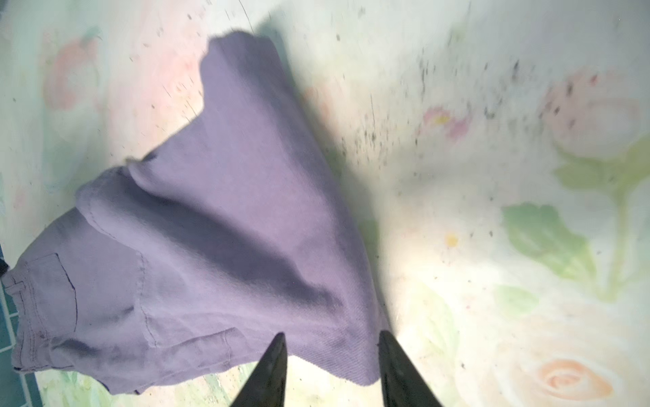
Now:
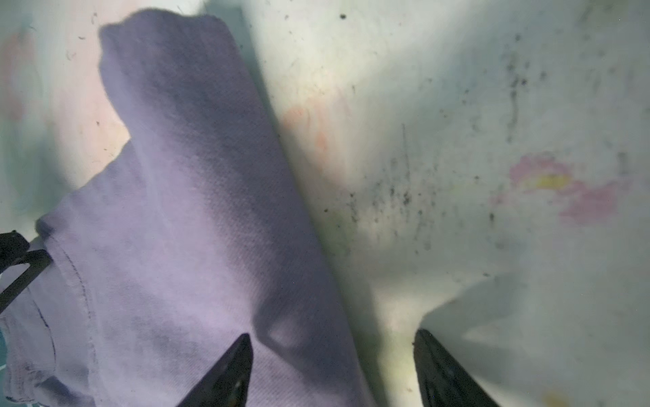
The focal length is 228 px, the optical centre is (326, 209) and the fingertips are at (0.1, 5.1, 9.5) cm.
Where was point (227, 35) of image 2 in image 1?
[274, 47]
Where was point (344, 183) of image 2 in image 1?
[338, 132]
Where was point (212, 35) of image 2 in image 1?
[267, 47]
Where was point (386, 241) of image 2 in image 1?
[363, 164]
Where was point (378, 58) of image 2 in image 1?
[357, 61]
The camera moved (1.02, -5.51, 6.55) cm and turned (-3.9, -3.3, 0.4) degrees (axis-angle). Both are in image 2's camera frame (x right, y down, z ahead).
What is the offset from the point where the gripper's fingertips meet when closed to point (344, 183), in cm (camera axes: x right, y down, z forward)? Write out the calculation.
Same point in image 1: (338, 132)
Lens distortion: small, but non-square pixels can throw off triangulation
Estimated depth ≈ 10.1 cm
Right of the camera ≈ 0.8 cm
Down from the camera ≈ -1.0 cm
Offset = (right, down, depth) − fingertips = (0.8, -1.0, 10.1) − (0.1, 5.1, 9.5) = (0.7, -6.1, 0.6) cm
Would closing now pinch that exact spot? no
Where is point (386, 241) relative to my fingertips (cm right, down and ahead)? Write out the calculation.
Same point in image 1: (363, 164)
Lens distortion: small
Corrected for the turn = (363, 164) rotated by (3.9, 3.3, -0.4) degrees = (377, 147)
Parallax in y = 147 − 241 = -94 px
Pixels from centre = 147 − 209 = -62 px
Depth = (focal length × move down − pixels from centre × move ahead) ÷ parallax = (228 × (-5.51) − (-62) × 6.55) ÷ (-94) = (-1256.28 − (-406.1)) ÷ (-94) = -850.18 ÷ (-94) = 9.0 cm
Right of the camera = (x − centre x) × depth ÷ focal length = (386 − 326) × 9.0 ÷ 228 = 2.4 cm
Down from the camera = (y − centre y) × depth ÷ focal length = (241 − 209) × 9.0 ÷ 228 = 1.3 cm
Offset = (right, down, depth) − fingertips = (2.4, 1.3, 9.0) − (0.1, 5.1, 9.5) = (2.3, -3.8, -0.5) cm
Would closing now pinch that exact spot? no
